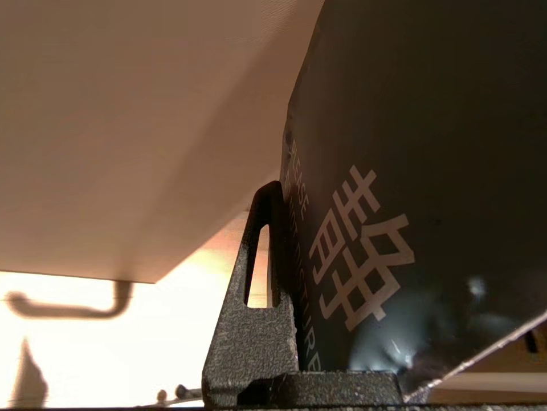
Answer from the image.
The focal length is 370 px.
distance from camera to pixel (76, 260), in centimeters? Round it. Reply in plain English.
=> Seen from the camera, pixel (76, 260) lies at a depth of 68 cm.
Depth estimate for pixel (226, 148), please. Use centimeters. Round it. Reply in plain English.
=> The distance from the camera to pixel (226, 148) is 38 cm.
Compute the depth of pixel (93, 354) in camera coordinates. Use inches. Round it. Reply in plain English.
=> The camera is separated from pixel (93, 354) by 32 in.
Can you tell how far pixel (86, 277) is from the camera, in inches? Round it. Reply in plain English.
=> In camera coordinates, pixel (86, 277) has a depth of 31 in.
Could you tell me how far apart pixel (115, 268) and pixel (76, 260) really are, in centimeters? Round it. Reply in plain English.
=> distance from pixel (115, 268) to pixel (76, 260) is roughly 8 cm
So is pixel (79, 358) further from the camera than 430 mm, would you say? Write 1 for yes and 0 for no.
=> 1
